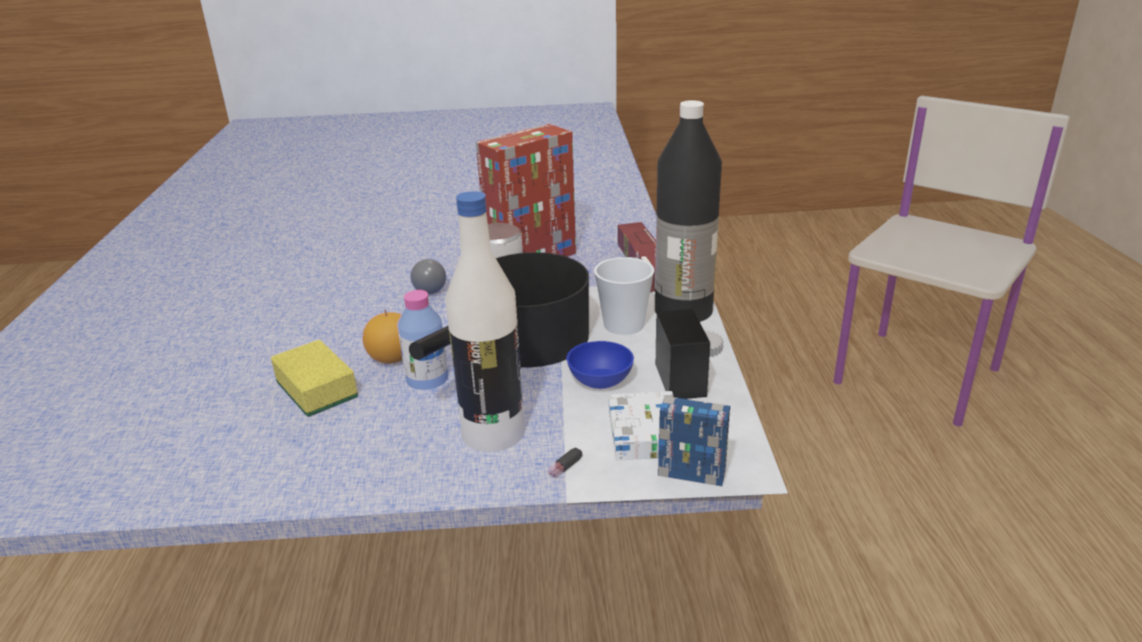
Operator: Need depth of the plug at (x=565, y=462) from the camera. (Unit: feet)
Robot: 3.0
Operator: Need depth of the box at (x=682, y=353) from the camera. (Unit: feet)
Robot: 3.3
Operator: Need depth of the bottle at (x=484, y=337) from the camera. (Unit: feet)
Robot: 2.9
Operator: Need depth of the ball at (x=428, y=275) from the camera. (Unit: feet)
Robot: 4.2
